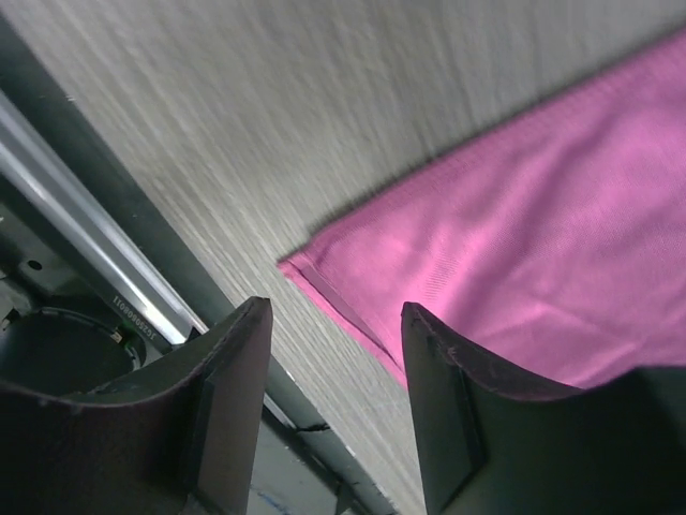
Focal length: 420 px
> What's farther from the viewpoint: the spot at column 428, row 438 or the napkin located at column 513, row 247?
The napkin located at column 513, row 247 is farther.
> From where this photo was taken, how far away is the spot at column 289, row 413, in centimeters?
Roughly 30.1 centimeters.
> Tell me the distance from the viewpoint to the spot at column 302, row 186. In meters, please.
Roughly 0.174 meters from the viewpoint.
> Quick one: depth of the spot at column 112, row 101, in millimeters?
I'd say 154 millimeters.
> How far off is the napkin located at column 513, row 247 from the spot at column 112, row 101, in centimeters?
Estimated: 17.4 centimeters.
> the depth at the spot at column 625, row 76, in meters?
It's roughly 0.142 meters from the lens.
